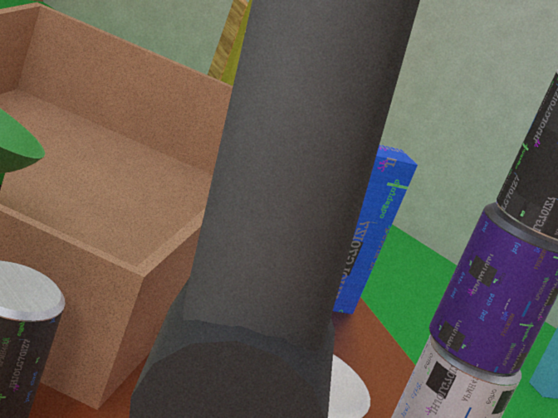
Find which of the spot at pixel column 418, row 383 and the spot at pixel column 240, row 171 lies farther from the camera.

spot at pixel column 418, row 383

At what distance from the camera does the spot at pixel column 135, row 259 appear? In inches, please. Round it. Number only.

43

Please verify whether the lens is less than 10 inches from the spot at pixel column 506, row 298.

no

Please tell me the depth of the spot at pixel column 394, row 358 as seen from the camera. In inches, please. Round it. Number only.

43

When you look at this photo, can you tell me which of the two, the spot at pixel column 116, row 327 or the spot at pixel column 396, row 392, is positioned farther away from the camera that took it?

spot at pixel column 396, row 392

